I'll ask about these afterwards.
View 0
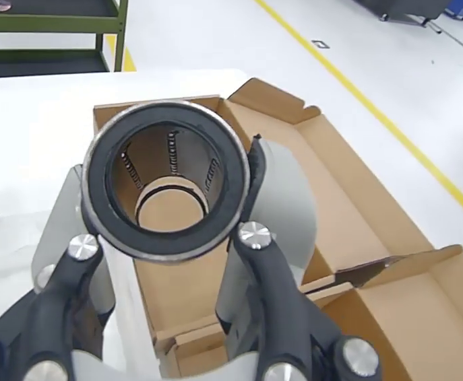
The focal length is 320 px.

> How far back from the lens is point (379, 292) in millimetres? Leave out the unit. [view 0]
399
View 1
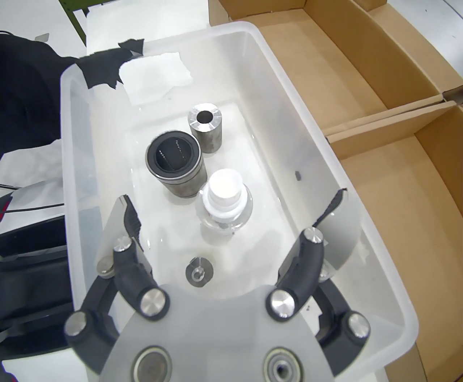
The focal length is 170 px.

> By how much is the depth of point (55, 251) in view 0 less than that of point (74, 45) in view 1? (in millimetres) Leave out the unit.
1045
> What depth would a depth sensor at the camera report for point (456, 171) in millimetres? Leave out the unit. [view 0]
1796
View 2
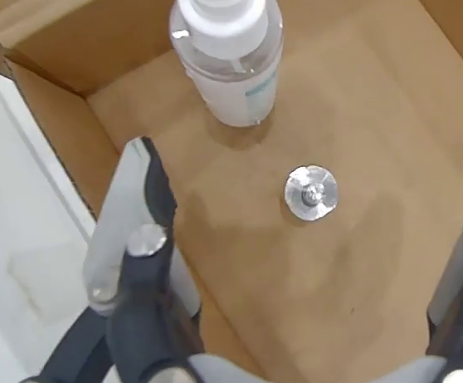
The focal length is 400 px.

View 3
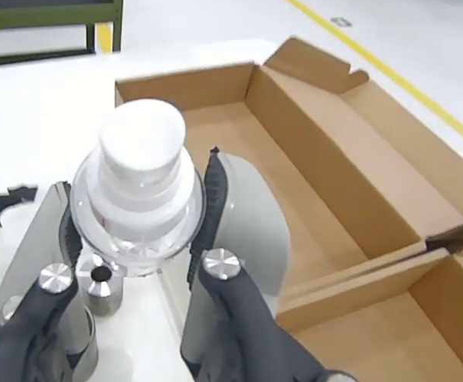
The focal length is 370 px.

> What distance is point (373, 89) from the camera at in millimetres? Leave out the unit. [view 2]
219
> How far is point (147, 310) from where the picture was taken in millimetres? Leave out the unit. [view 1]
54
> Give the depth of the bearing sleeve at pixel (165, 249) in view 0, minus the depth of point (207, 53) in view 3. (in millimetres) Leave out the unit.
-553
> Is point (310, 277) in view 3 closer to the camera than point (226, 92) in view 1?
No
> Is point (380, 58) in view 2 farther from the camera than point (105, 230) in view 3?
Yes
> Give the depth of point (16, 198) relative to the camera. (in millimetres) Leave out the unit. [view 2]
244
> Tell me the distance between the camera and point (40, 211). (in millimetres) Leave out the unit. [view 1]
420
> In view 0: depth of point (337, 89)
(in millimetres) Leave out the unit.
1973
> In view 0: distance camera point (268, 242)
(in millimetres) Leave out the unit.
92
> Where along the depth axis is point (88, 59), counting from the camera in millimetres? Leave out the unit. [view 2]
205
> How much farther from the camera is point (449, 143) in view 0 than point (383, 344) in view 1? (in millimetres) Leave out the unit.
1860
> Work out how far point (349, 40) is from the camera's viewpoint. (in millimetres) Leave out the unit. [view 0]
2523
